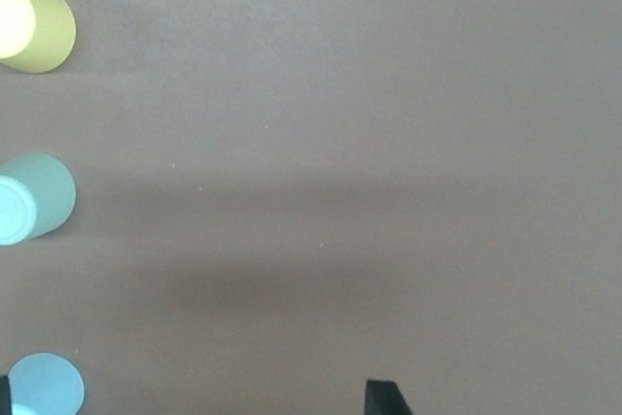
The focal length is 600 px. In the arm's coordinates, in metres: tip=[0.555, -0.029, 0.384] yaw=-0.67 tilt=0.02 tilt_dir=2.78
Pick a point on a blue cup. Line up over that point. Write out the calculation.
Blue cup: at (25, 197)
Spot straight below the gripper: (225, 189)
Offset right in the image: about -0.153 m
Offset up in the image: about 0.009 m
Image right, in the arm's axes = (cos(yaw), sin(yaw)) = (cos(-0.67), sin(-0.67)) = (0.784, -0.621)
Image up, in the arm's axes = (-sin(yaw), cos(yaw)) = (0.621, 0.784)
Move = offset right * image right + offset up * image up = -0.153 * (0.784, -0.621) + 0.009 * (0.621, 0.784) = (-0.114, 0.102) m
Target = tip + move = (0.555, -0.029) + (-0.114, 0.102) = (0.441, 0.073) m
Length of the move = sqrt((-0.114)^2 + 0.102^2) = 0.153 m
Lined up before moving (within 0.02 m)? 0.153 >= 0.02, so no
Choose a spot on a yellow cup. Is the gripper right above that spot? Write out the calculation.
Yellow cup: at (19, 25)
Spot straight below the gripper: (225, 189)
Offset right in the image: about -0.150 m
Offset up in the image: about 0.139 m
Image right, in the arm's axes = (cos(yaw), sin(yaw)) = (cos(-0.67), sin(-0.67)) = (0.784, -0.621)
Image up, in the arm's axes = (-sin(yaw), cos(yaw)) = (0.621, 0.784)
Move = offset right * image right + offset up * image up = -0.150 * (0.784, -0.621) + 0.139 * (0.621, 0.784) = (-0.031, 0.202) m
Target = tip + move = (0.555, -0.029) + (-0.031, 0.202) = (0.524, 0.173) m
Length of the move = sqrt((-0.031)^2 + 0.202^2) = 0.204 m
Lined up (within 0.02 m)? 0.204 >= 0.02, so no
